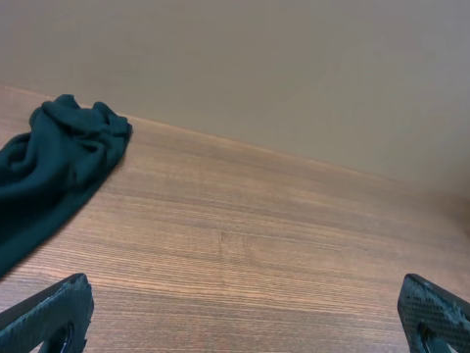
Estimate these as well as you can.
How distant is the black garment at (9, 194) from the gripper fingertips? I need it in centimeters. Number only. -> 27.5
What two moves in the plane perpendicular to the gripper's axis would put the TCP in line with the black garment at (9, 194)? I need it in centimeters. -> left 20.8 and down 6.2
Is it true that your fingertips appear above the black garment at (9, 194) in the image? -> no
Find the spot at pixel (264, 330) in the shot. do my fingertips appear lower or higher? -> higher
